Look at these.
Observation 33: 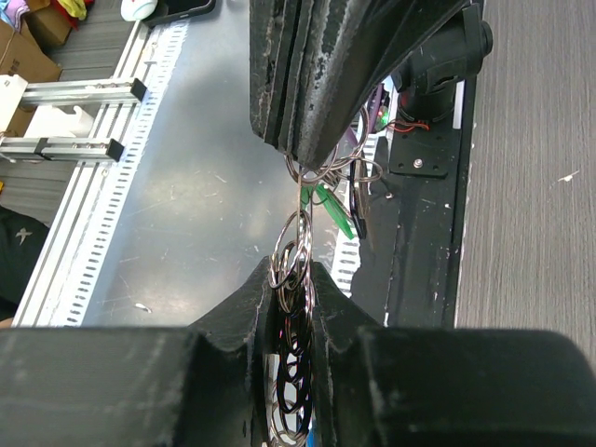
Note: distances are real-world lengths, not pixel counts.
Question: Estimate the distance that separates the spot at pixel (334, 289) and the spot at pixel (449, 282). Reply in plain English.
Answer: They're about 12.9 in apart.

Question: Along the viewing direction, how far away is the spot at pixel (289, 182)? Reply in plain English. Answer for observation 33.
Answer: Around 19.1 in.

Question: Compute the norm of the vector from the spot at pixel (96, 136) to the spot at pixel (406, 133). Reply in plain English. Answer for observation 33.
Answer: Just about 20.1 in.

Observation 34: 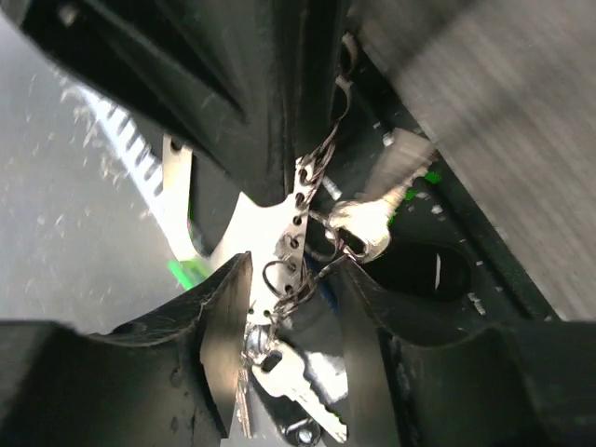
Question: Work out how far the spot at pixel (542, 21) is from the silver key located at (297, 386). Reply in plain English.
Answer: Close to 6.6 in.

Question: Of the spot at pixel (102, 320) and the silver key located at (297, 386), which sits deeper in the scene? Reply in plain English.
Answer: The spot at pixel (102, 320), it's more distant.

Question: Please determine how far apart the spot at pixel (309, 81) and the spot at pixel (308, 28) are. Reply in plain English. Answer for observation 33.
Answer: Close to 0.4 in.

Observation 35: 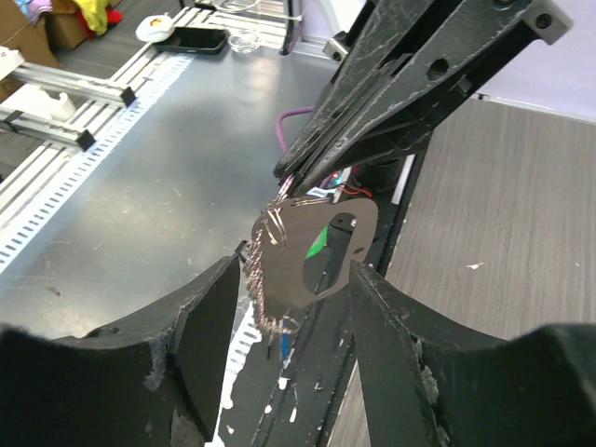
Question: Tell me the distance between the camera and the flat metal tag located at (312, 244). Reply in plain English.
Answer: Approximately 7.6 in.

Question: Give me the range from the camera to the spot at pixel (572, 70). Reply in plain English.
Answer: 23.3 in from the camera.

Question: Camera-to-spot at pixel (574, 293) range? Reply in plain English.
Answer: Depth: 17.0 in.

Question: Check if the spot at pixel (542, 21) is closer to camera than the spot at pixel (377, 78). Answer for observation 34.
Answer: yes

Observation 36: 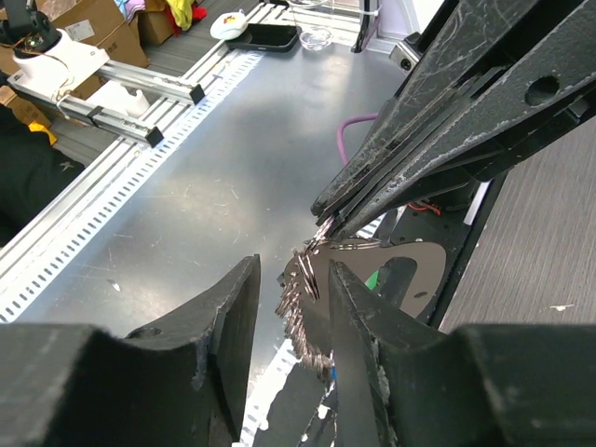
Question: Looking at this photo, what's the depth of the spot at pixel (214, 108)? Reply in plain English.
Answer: The depth is 25.6 in.

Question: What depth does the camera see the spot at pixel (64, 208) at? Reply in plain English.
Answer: Maybe 22.9 in.

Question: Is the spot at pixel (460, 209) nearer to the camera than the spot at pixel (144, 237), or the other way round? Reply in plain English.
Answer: That's the spot at pixel (460, 209).

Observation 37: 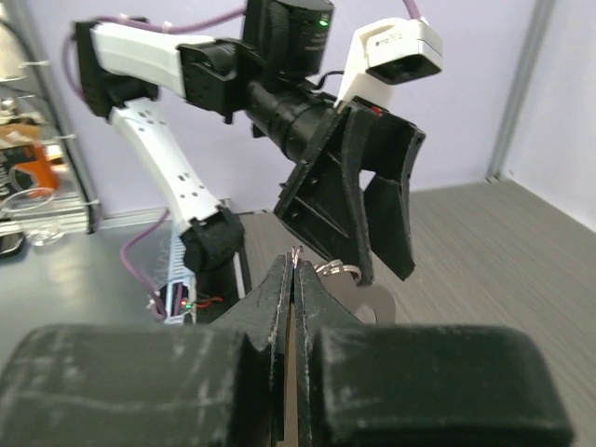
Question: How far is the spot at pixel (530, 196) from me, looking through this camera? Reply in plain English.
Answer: About 33.9 in from the camera.

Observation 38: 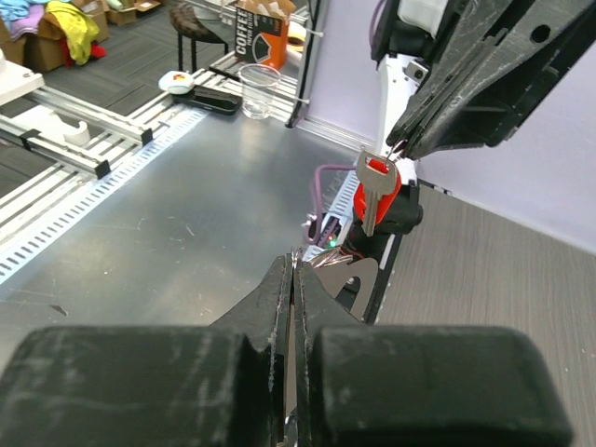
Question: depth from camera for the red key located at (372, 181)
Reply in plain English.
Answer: The depth is 7.1 in.

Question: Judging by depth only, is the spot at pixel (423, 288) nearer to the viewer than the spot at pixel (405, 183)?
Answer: no

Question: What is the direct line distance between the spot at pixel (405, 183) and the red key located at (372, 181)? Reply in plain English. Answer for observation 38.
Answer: They're about 13.7 in apart.

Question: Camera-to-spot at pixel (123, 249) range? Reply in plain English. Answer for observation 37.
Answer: It's roughly 27.8 in from the lens.

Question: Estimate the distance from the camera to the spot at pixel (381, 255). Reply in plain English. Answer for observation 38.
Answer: The camera is 24.0 in from the spot at pixel (381, 255).

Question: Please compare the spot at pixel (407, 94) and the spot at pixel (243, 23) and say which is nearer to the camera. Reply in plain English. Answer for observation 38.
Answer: It looks like the spot at pixel (407, 94) is nearer.

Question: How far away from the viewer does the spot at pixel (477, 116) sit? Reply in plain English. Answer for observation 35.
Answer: Somewhere near 23.5 in.

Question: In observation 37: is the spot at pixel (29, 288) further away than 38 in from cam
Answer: no

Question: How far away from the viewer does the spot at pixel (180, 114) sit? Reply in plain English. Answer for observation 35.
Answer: Roughly 25.0 in.

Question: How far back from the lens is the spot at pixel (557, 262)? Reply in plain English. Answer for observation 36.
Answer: The camera is 16.1 in from the spot at pixel (557, 262).

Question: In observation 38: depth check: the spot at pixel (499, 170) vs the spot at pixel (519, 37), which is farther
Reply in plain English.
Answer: It would be the spot at pixel (499, 170).

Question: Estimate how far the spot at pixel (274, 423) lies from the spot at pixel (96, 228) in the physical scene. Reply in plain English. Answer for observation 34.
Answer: Best guess: 6.3 in.

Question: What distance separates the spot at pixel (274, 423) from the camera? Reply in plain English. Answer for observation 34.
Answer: Maybe 7.1 in.

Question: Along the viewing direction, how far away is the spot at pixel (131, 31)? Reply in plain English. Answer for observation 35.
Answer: It's about 89.0 in away.

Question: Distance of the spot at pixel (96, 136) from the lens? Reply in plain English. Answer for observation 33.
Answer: I'd say 24.4 in.

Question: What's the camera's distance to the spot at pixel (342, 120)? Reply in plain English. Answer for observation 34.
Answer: I'd estimate 5.6 in.

